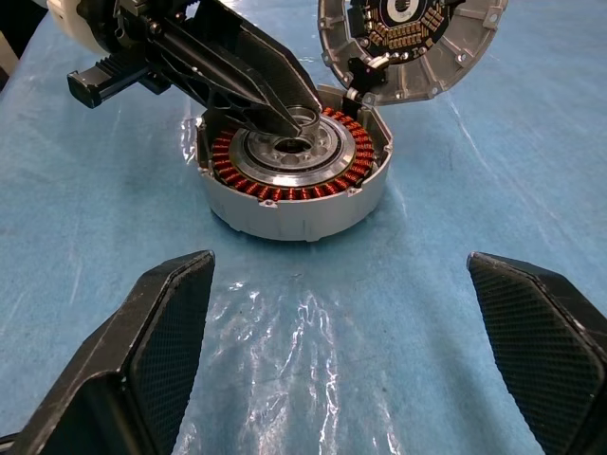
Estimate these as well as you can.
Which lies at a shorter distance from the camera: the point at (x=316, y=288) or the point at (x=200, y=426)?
the point at (x=200, y=426)

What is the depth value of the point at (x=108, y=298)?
154 millimetres

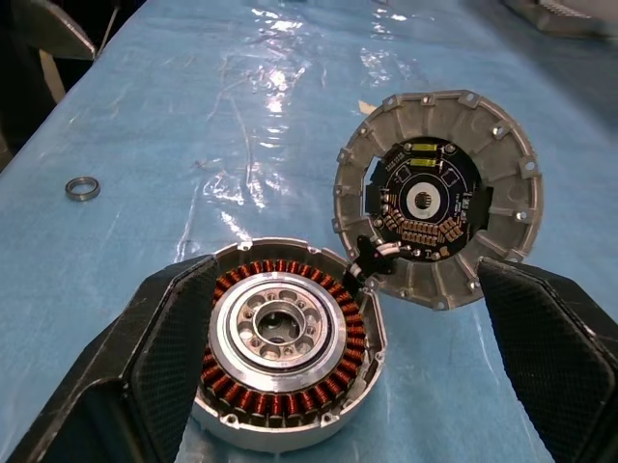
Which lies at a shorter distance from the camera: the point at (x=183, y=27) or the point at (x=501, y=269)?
the point at (x=501, y=269)

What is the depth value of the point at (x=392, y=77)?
437 millimetres

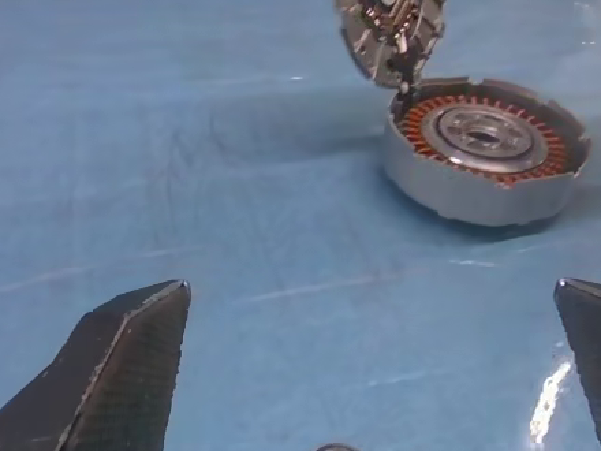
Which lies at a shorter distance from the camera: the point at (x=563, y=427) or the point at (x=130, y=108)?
the point at (x=563, y=427)

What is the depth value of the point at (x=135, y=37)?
366 millimetres

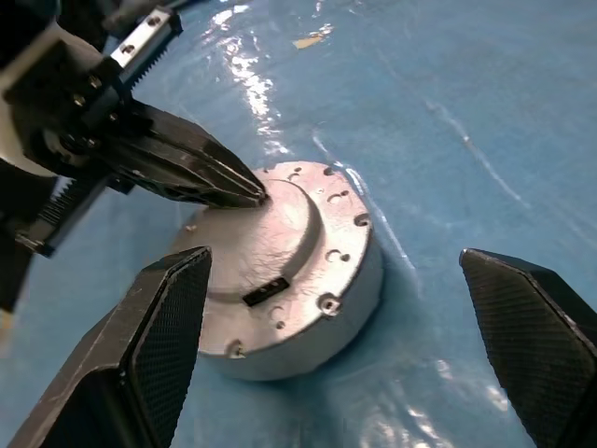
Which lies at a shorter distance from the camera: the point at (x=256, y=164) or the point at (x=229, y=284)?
the point at (x=229, y=284)

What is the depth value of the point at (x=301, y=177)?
161 millimetres

